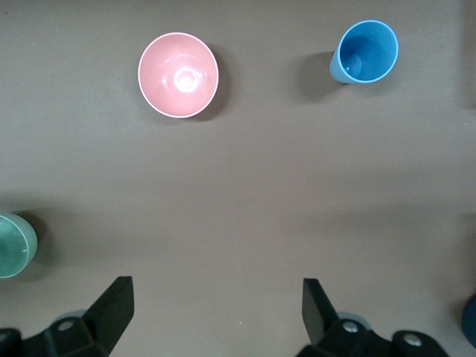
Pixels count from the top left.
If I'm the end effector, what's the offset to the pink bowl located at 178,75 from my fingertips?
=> Left: 95 millimetres, up: 205 millimetres and forward: 379 millimetres
